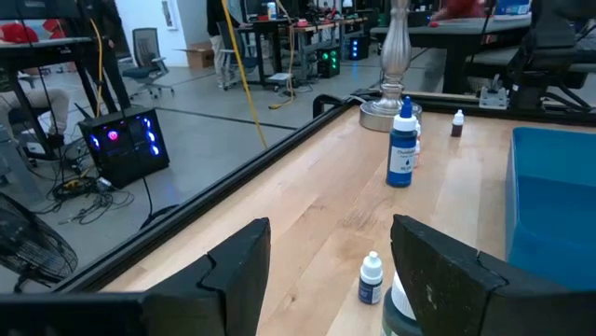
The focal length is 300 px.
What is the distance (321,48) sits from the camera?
3419 millimetres

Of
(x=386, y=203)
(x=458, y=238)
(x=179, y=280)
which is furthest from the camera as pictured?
(x=386, y=203)

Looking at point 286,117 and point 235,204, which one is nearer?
point 235,204

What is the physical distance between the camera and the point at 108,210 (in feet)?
5.356

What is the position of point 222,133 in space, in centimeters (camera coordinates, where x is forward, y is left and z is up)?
(247.4, 64.3, 31.2)

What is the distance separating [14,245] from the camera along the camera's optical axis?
3.493 ft

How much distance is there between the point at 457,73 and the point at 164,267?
3.325ft

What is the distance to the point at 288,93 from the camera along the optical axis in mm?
3338

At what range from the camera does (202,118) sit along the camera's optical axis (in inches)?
111.37

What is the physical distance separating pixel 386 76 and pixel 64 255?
142.2 centimetres

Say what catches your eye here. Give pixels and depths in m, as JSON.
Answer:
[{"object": "green-capped bottle", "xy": [400, 316], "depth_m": 0.156}]

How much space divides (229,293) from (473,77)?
3.563 ft

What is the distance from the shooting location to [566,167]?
39.4 cm

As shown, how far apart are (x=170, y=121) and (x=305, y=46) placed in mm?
1671

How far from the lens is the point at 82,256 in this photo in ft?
4.327

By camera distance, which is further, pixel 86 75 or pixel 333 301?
pixel 86 75

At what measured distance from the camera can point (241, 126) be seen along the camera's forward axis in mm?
2583

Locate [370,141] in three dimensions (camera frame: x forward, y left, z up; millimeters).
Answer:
(543, -125, 53)
